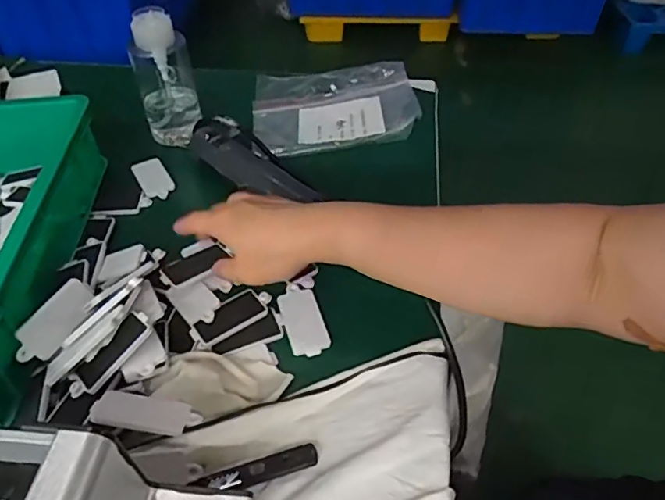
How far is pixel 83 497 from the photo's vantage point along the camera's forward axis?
21.9cm

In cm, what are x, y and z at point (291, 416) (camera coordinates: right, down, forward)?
(-3.0, 12.1, 38.5)

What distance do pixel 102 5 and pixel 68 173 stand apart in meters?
1.366

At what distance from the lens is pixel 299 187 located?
51.9 centimetres

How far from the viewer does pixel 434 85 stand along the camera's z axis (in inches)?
27.21

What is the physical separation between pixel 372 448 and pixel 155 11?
46.9 centimetres

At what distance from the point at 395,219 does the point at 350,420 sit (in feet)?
0.496

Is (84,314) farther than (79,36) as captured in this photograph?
No

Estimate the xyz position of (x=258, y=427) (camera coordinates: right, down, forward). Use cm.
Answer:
(-5.3, 12.7, 37.6)

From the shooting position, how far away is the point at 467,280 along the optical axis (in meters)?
0.396

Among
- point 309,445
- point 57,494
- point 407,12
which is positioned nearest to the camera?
point 57,494

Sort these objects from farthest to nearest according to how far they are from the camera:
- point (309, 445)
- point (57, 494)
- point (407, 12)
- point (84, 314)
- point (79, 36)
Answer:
point (407, 12)
point (79, 36)
point (84, 314)
point (309, 445)
point (57, 494)

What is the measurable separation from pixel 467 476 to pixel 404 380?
2.415 feet

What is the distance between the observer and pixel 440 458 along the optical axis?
1.206ft

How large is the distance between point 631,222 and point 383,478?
0.234 metres

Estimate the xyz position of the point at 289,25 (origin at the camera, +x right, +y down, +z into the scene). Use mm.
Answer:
(-176, -911, 2144)

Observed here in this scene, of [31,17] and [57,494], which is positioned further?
[31,17]

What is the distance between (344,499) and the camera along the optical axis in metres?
0.348

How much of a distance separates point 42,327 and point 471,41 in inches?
83.41

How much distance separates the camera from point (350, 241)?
38.9 centimetres

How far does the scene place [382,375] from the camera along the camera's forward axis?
15.86 inches

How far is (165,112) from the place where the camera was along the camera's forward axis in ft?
2.000

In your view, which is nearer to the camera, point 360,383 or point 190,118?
point 360,383
